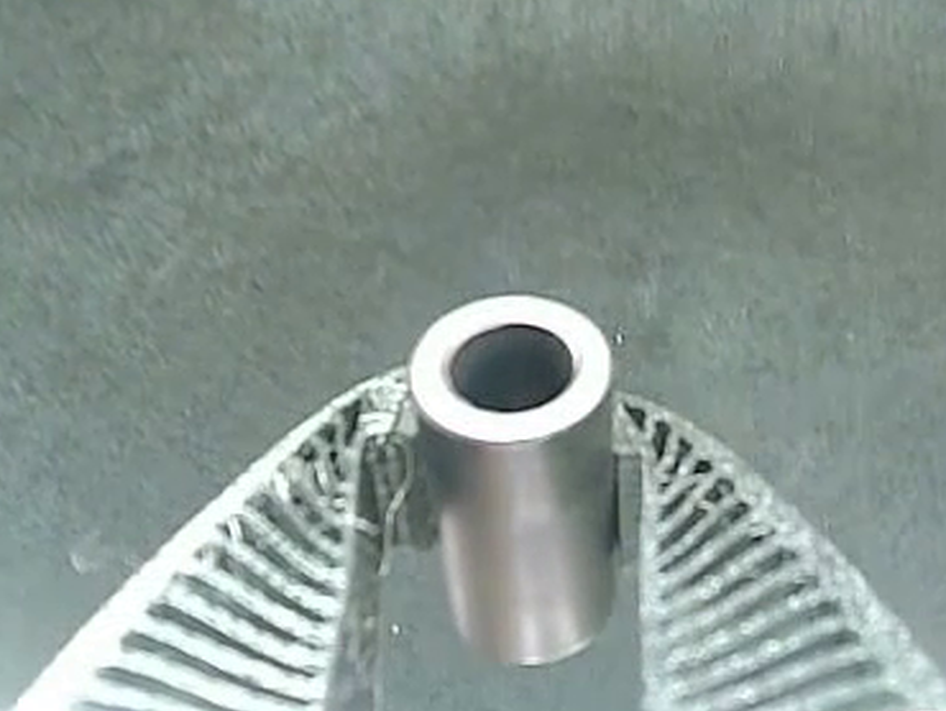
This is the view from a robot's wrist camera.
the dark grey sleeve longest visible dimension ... 43 mm
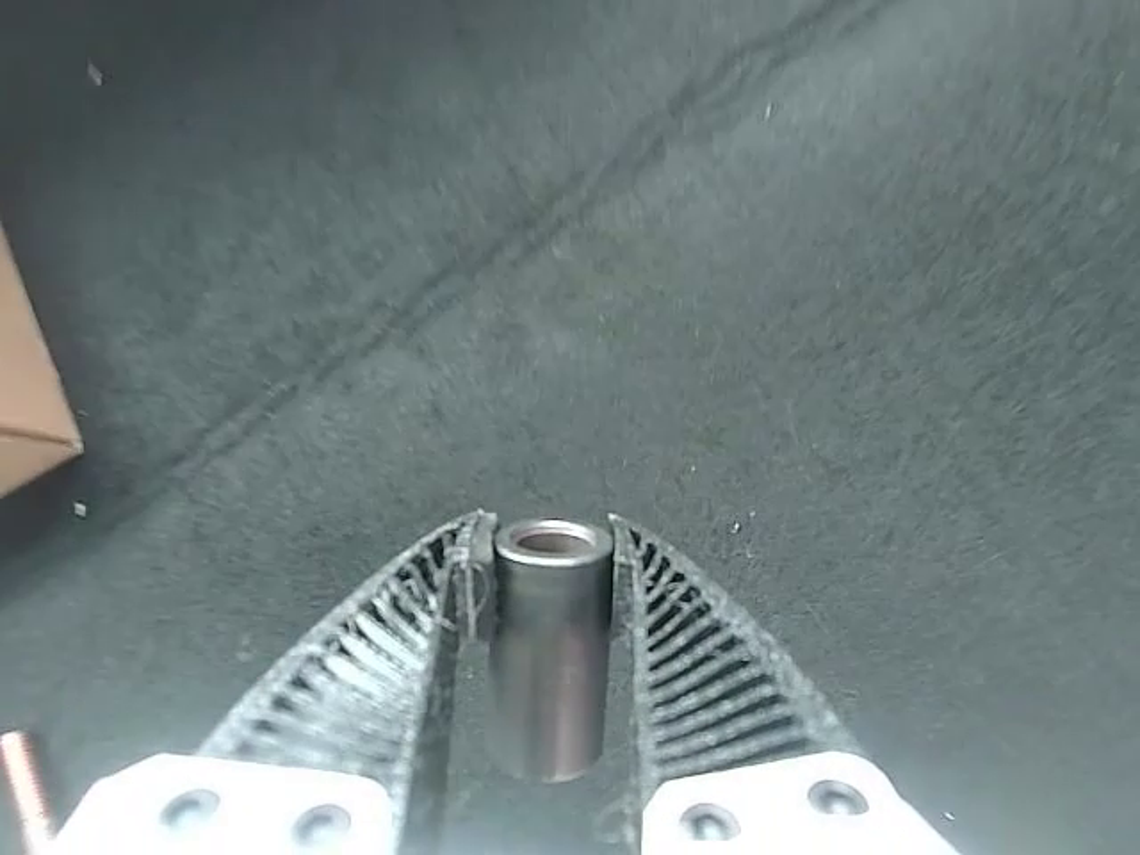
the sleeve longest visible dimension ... 40 mm
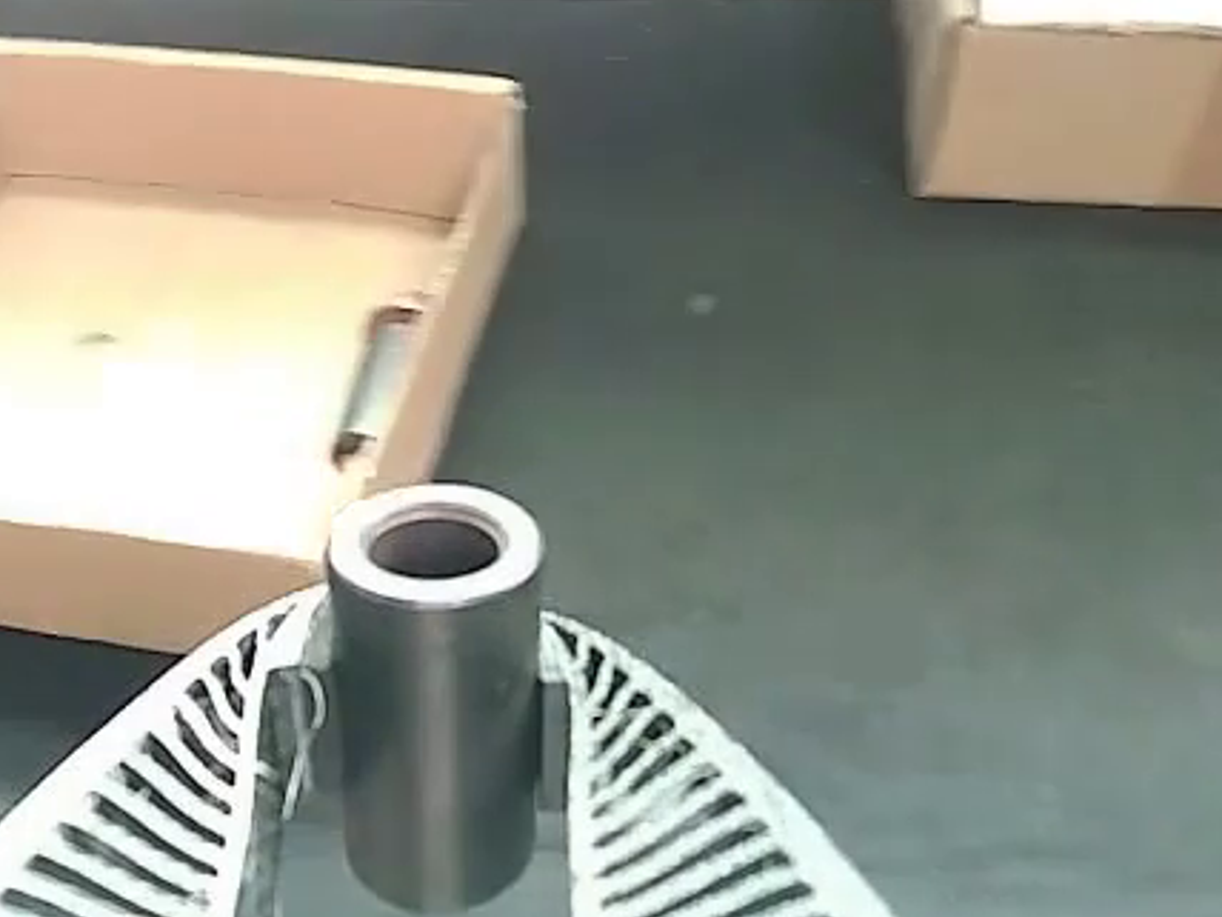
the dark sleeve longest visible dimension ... 41 mm
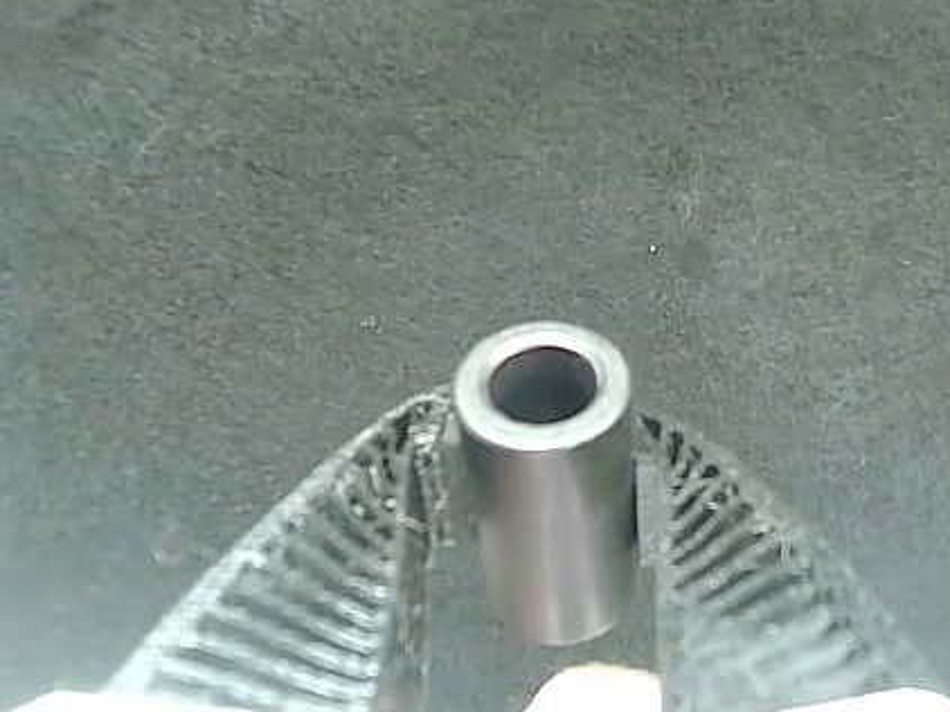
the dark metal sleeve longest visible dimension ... 43 mm
